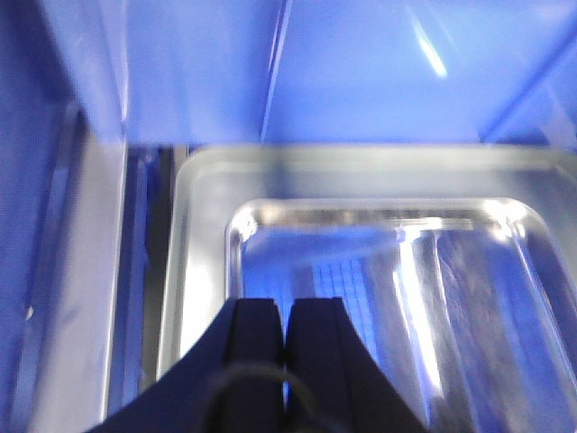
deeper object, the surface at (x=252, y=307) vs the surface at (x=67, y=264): the surface at (x=67, y=264)
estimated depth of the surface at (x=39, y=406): 21.6 cm
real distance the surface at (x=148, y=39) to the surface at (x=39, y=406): 18.9 cm
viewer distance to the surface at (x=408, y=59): 26.5 cm
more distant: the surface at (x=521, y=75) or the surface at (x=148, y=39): the surface at (x=521, y=75)
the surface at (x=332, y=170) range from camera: 33.0 cm
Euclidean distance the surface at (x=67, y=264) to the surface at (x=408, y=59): 23.2 cm
